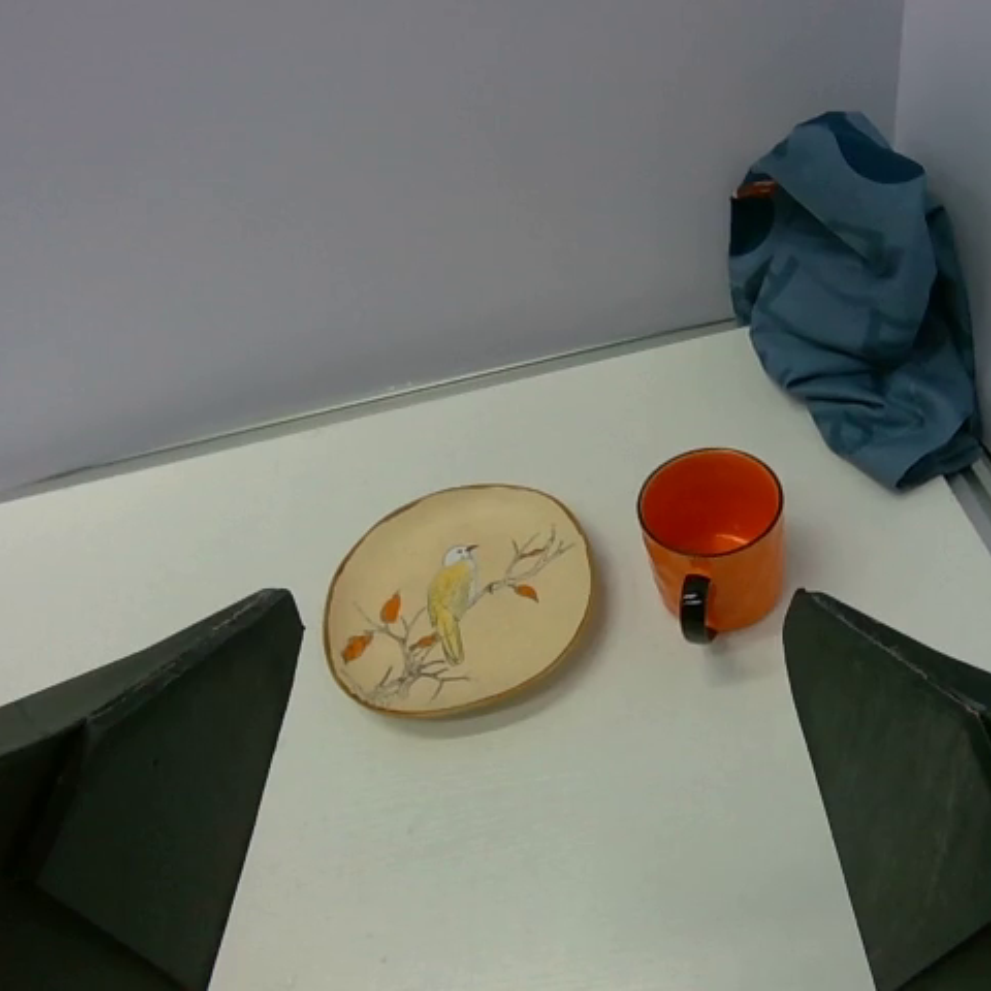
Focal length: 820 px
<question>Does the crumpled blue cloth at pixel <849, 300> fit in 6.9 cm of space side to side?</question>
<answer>no</answer>
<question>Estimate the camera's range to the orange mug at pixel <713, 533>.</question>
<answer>about 54.5 cm</answer>
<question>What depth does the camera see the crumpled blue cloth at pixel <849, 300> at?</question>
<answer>about 59.7 cm</answer>
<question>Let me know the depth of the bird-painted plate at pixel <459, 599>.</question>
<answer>about 57.6 cm</answer>
